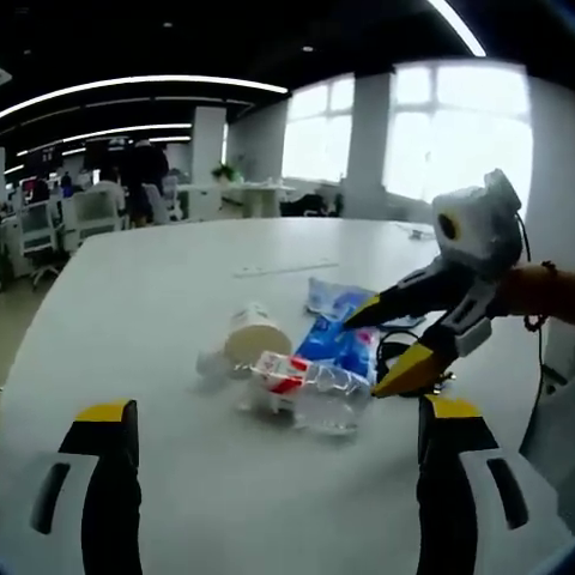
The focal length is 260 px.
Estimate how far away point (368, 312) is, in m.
0.24
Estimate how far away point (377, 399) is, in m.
0.26
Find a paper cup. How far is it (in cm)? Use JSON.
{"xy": [254, 334], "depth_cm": 26.8}
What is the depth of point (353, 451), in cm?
20.1
